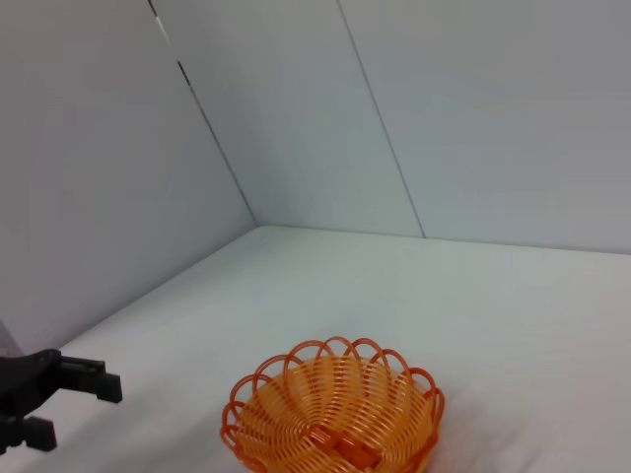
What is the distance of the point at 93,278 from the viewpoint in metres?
0.872

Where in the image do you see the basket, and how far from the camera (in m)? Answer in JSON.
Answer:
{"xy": [335, 410], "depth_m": 0.443}

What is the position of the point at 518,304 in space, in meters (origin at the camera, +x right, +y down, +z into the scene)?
(0.161, 0.055, 0.494)

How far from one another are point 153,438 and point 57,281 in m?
0.401

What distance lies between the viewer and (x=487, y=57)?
49.5 centimetres

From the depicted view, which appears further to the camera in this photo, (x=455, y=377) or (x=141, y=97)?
(x=141, y=97)

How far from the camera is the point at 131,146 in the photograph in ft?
2.896

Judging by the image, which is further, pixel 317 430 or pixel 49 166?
pixel 49 166

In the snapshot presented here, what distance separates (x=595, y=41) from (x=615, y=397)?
24.3cm

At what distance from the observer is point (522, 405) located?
38.9 centimetres

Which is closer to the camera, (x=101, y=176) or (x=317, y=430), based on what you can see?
(x=317, y=430)

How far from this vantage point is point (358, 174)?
0.714m

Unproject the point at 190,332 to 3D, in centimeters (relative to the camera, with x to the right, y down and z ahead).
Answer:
(-15.6, 11.3, 71.3)

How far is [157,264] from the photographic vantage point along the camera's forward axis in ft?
3.025

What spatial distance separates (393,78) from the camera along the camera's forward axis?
0.585 meters

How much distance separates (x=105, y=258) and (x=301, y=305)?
1.215 ft

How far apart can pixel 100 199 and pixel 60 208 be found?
5.4 cm

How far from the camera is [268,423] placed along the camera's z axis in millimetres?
451
